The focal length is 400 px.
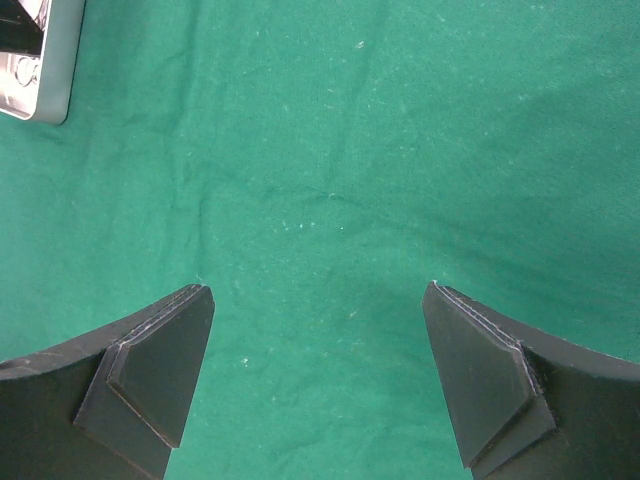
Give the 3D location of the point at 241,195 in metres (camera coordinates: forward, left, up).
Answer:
(0.296, 0.057, 0.032)

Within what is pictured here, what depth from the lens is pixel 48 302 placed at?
0.384 metres

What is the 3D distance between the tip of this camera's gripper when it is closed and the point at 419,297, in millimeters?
127

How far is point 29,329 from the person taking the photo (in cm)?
39.9

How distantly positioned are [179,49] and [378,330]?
260 mm

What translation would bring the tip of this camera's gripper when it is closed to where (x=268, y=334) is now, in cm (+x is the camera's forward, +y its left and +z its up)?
(14.8, 3.4, -5.4)

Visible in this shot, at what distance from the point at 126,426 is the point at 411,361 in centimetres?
20.7

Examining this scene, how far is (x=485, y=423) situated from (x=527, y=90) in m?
0.198

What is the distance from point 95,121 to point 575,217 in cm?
37.2

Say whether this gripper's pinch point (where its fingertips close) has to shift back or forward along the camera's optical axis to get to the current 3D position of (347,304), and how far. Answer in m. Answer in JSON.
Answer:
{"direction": "forward", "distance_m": 0.123}

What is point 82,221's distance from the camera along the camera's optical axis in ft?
1.176

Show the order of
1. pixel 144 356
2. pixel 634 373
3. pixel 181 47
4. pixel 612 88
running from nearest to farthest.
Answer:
pixel 634 373 → pixel 144 356 → pixel 612 88 → pixel 181 47

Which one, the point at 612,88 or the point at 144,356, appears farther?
the point at 612,88

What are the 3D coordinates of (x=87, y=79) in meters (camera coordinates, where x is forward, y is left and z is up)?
(0.340, 0.201, 0.139)

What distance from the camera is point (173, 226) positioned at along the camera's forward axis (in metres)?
0.322

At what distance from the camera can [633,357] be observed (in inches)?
8.43

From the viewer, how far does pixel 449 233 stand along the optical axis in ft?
0.802

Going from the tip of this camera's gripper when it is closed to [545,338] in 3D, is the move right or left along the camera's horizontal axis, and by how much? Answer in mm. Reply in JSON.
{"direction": "right", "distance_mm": 55}

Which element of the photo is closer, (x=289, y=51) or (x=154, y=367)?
(x=154, y=367)

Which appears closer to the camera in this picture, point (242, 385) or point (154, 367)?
point (154, 367)

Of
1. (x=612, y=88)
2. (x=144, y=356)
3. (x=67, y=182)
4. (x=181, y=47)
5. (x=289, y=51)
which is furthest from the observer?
(x=67, y=182)

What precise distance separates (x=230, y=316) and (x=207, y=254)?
0.052 metres

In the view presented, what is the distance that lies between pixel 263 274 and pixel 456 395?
0.647 ft

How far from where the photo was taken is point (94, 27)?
0.332 m

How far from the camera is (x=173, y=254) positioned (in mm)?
324

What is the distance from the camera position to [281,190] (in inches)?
11.19

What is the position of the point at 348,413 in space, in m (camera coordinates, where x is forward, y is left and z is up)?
(0.279, -0.022, -0.124)
